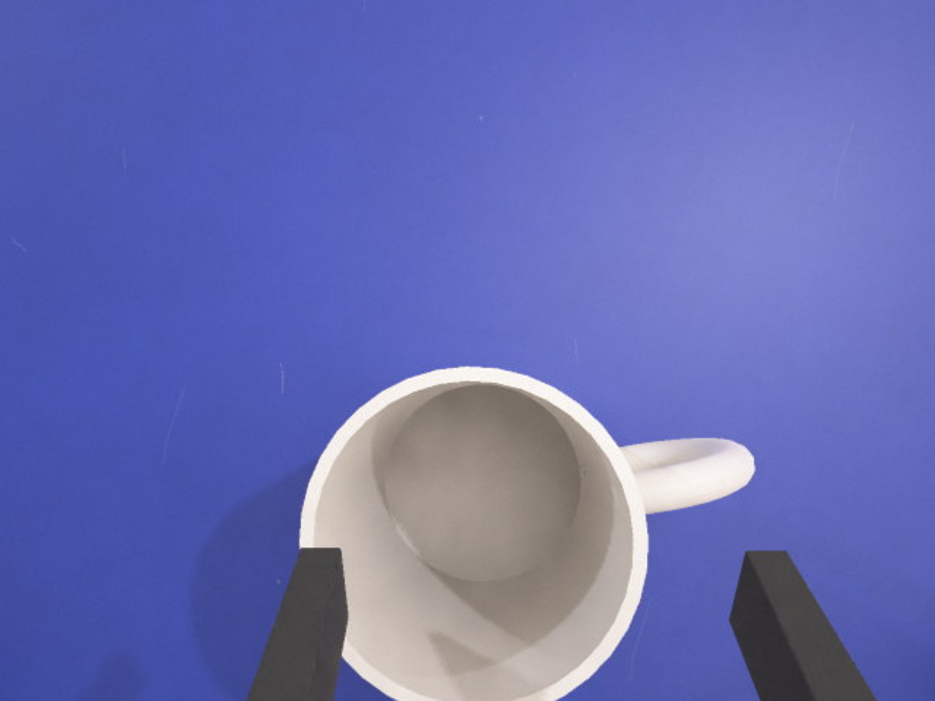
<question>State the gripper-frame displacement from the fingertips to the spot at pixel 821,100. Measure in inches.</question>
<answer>4.5 right, 1.3 up, 7.7 forward</answer>
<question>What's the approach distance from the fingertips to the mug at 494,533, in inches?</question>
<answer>4.6</answer>
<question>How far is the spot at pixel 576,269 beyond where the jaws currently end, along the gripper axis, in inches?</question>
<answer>6.6</answer>
